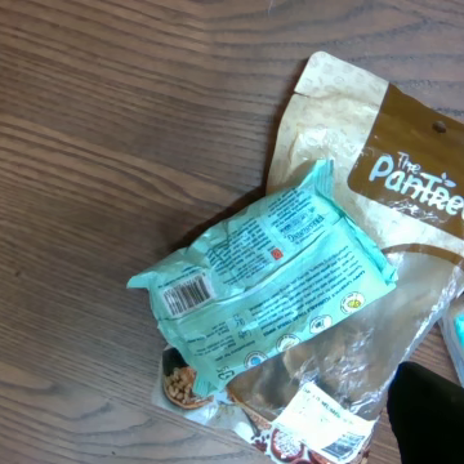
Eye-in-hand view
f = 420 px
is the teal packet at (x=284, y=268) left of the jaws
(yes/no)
No.
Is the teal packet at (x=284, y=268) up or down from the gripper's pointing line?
down
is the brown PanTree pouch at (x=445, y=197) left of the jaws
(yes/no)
No.
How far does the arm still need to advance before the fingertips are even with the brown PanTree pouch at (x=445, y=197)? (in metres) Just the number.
0.121
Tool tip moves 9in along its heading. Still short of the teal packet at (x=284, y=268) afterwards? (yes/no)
No.
